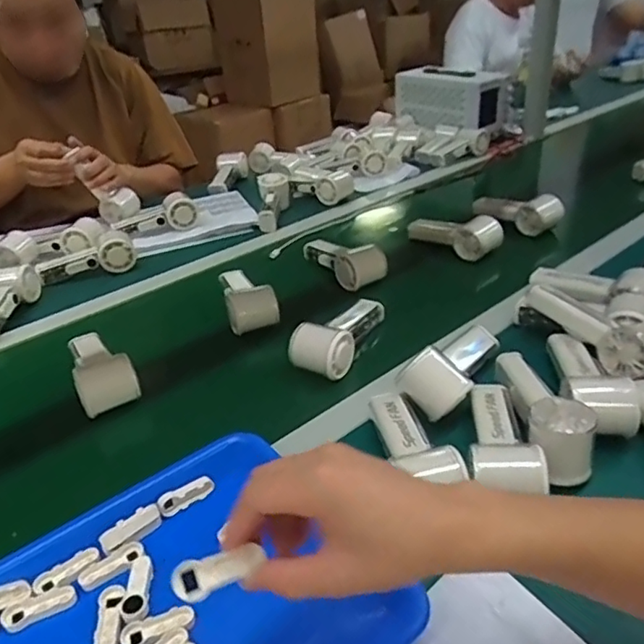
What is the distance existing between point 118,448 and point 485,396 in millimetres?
414

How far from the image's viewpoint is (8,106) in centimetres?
111.4

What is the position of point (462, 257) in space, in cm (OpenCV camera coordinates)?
(22.1, -10.0, 90.5)

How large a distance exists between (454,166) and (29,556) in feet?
3.603

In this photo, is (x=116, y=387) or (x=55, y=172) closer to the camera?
(x=116, y=387)

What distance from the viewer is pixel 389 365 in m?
0.942

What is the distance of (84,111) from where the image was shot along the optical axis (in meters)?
1.198

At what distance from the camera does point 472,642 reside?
40.0 centimetres

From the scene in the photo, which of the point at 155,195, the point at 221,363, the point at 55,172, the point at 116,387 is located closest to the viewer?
the point at 116,387

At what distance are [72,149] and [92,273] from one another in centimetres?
26.3

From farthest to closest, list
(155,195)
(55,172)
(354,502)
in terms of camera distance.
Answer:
(155,195) > (55,172) > (354,502)

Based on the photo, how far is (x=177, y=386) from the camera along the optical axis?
0.718 metres

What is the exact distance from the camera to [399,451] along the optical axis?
508mm

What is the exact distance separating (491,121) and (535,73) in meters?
0.145

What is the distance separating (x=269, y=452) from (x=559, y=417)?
26.0 centimetres

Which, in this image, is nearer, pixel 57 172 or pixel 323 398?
pixel 323 398

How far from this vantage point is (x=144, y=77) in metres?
1.247

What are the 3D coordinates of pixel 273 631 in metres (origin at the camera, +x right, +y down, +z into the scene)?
(-0.034, 0.216, 0.403)

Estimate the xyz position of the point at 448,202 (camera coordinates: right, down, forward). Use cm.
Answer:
(28.0, -26.3, 127.4)

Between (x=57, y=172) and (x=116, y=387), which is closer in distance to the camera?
(x=116, y=387)

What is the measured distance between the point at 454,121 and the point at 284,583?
4.133 ft

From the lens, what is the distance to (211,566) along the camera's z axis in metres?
0.321

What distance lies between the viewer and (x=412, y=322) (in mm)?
950
